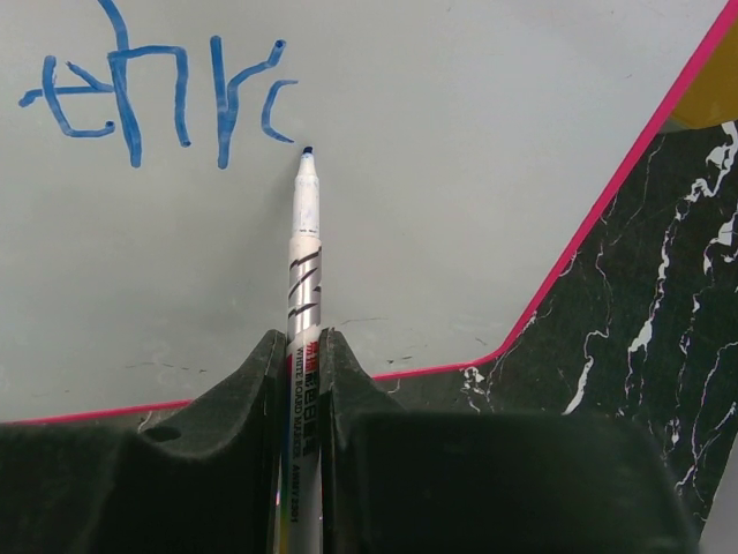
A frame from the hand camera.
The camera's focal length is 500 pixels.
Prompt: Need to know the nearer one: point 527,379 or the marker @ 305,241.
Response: The marker @ 305,241.

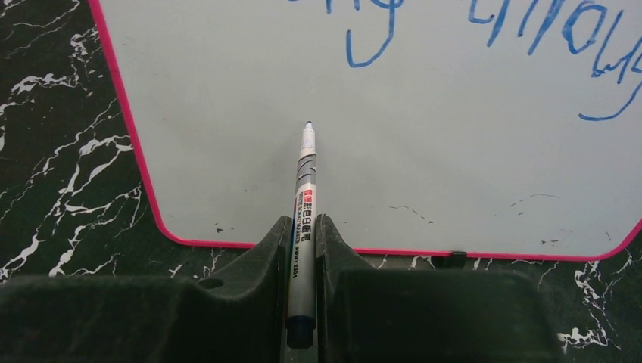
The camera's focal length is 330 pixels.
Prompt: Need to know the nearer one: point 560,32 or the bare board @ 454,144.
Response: Point 560,32.

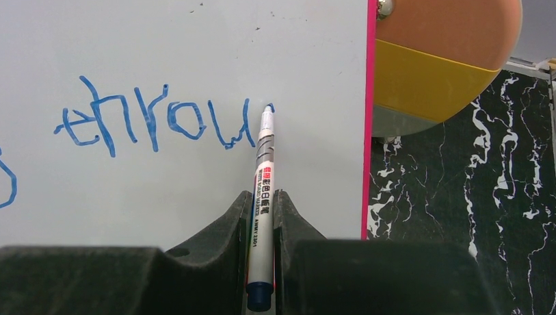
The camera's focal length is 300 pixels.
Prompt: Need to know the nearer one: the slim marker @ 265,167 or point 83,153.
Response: The slim marker @ 265,167.

